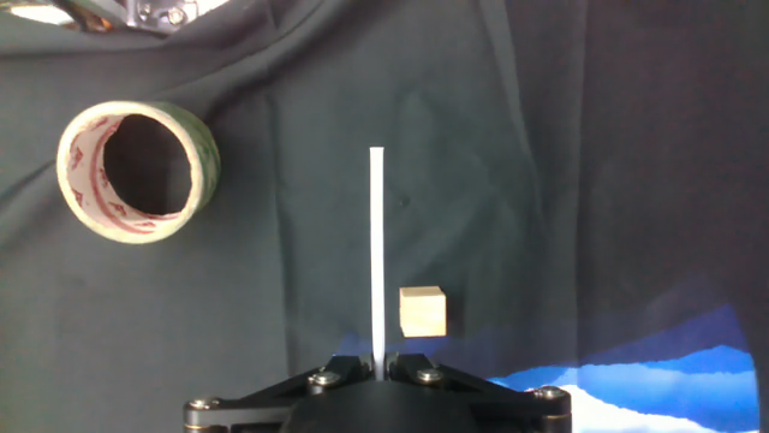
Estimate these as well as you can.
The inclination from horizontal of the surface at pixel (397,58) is 0°.
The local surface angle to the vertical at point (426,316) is 86°.
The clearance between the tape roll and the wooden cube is 14.5 cm.
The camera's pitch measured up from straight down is 7°.
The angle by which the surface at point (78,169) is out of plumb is 4°.
